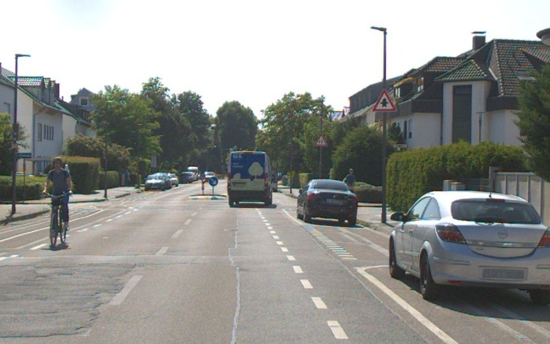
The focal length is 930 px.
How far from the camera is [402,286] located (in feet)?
43.1

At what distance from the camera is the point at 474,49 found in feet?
222

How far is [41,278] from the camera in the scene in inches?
525

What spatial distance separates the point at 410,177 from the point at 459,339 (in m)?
28.6

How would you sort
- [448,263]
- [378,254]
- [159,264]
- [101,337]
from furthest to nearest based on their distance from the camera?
[378,254], [159,264], [448,263], [101,337]

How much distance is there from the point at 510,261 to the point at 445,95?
52.1 meters

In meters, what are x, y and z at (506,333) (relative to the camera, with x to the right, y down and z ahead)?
(2.35, 1.57, 9.50)

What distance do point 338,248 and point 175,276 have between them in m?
6.49

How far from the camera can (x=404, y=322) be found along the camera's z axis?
9951mm

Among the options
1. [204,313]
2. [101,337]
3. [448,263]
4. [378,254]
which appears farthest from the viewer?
[378,254]

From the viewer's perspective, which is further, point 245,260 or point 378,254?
point 378,254

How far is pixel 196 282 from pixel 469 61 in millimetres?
52700

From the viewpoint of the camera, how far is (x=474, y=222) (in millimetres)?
11778

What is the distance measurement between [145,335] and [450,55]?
5976cm

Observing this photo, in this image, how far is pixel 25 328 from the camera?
29.4 ft

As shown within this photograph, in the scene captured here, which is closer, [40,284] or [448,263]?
[448,263]

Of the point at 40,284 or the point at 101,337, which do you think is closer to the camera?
the point at 101,337

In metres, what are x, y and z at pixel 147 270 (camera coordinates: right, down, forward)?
(-1.97, 1.46, 14.34)

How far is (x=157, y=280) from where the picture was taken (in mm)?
13088

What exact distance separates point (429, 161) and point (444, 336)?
83.1ft

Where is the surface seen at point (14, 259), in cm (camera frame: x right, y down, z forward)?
(-454, 145, 1612)

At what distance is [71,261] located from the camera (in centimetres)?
1582

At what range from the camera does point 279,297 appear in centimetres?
1155
